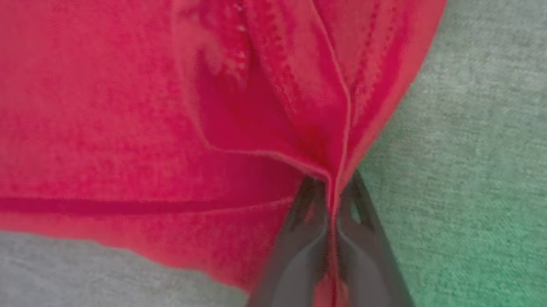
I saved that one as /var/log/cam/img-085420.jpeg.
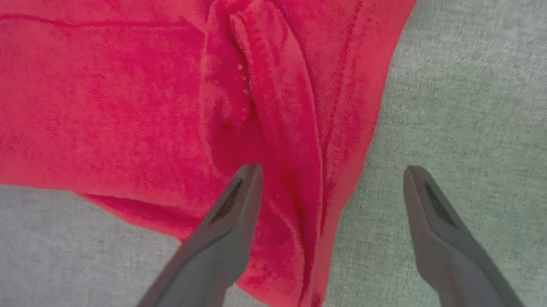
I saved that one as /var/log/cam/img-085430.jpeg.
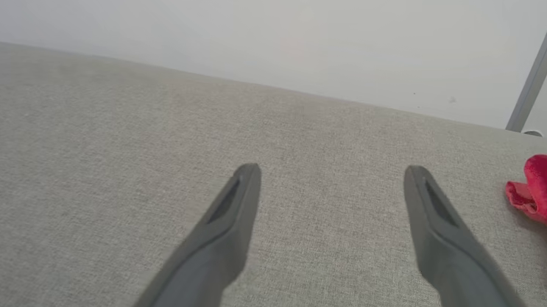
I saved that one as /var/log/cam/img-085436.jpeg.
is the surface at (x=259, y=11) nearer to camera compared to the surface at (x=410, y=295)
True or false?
False
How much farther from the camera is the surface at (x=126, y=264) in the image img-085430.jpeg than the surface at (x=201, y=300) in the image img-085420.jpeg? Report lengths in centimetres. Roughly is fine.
4 cm
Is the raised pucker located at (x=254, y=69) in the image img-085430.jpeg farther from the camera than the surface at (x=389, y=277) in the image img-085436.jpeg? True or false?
False
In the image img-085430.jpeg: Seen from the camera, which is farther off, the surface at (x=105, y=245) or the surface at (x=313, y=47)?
The surface at (x=105, y=245)
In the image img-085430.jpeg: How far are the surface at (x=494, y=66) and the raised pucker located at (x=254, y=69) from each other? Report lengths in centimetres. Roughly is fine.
8 cm
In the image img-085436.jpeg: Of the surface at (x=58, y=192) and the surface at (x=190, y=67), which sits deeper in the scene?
The surface at (x=190, y=67)
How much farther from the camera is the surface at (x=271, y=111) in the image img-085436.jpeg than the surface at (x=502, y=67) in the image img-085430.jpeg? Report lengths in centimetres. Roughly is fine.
26 cm
